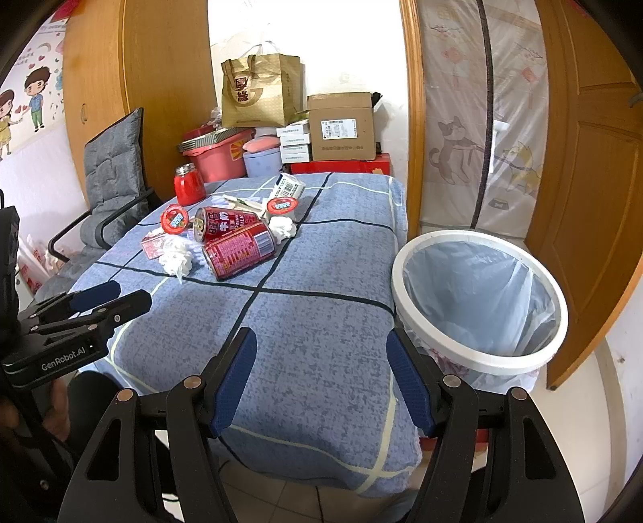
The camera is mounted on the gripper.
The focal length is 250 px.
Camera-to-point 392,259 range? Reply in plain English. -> The z-distance from the camera to point 392,259 is 0.306 m.
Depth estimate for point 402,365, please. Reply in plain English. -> The camera sees point 402,365 at a depth of 0.093 m.
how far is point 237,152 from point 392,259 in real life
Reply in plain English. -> Straight-line distance, point 392,259 to point 237,152: 0.951 m.
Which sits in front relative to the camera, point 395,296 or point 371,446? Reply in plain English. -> Comparing point 395,296 with point 371,446, the nearer to the camera is point 371,446.
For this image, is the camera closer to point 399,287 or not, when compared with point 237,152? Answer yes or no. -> yes
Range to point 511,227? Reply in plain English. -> Along the camera's viewing axis, point 511,227 is 1.180 m out.
